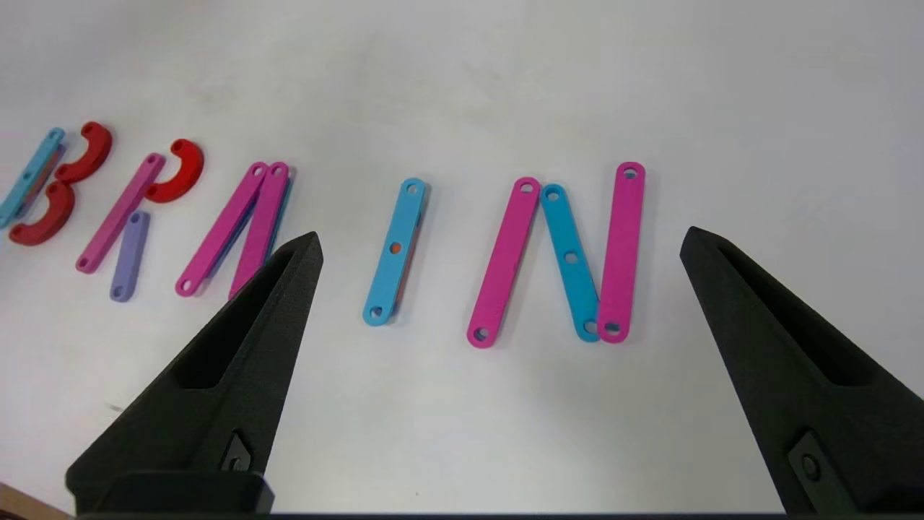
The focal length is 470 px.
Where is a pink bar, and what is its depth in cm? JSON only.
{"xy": [133, 196], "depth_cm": 43.4}
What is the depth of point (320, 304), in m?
0.35
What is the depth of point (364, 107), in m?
0.42
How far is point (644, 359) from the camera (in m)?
0.29
